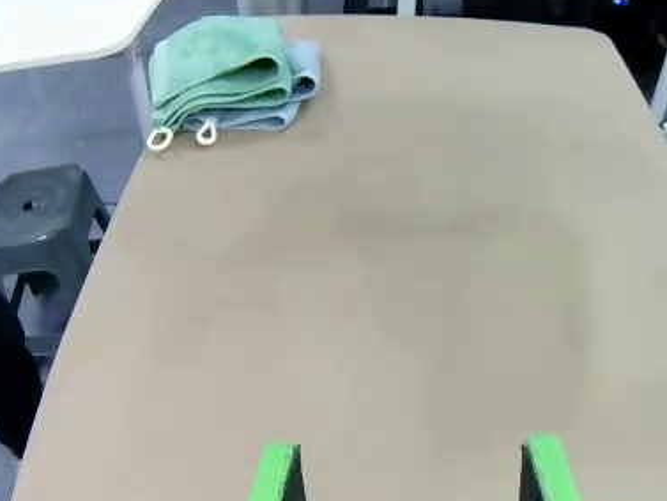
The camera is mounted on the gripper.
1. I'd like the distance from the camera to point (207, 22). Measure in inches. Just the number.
30.7
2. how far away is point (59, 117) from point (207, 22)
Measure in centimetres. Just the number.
196.4
